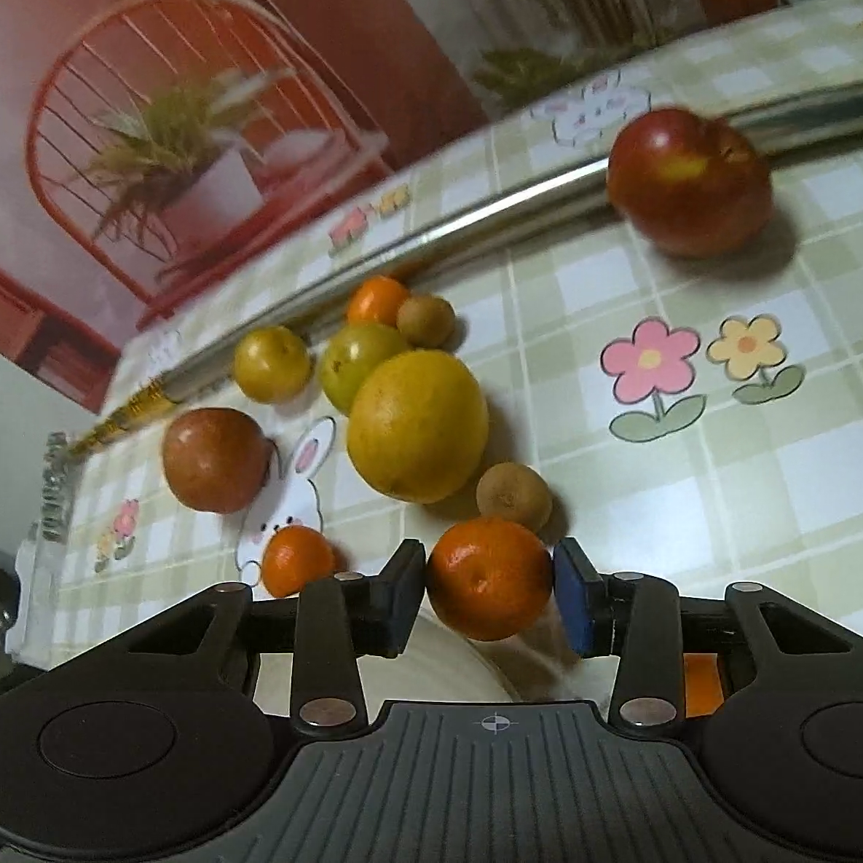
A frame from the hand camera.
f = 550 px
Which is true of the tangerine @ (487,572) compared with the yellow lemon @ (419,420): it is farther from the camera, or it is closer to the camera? closer
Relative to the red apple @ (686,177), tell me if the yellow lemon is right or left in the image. left
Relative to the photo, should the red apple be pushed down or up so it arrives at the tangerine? down
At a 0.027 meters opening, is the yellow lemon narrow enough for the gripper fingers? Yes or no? no
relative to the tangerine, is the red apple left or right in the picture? right
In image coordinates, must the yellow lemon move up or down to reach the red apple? up
